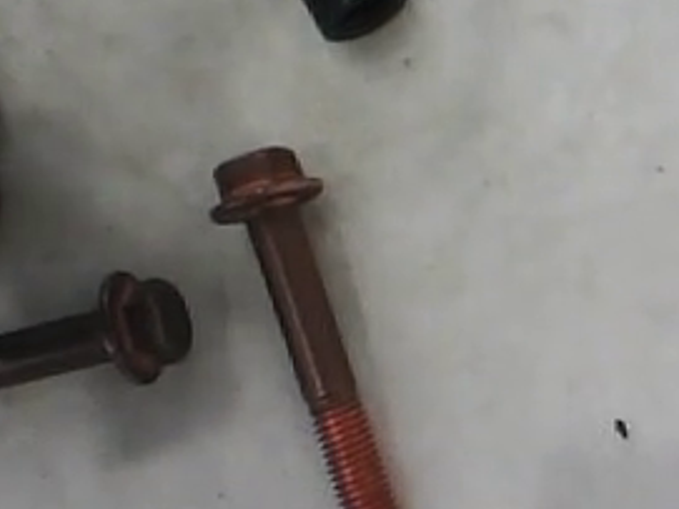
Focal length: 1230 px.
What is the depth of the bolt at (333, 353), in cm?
21.0
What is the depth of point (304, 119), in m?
0.219
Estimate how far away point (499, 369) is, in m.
0.214
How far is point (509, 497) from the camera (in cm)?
21.2
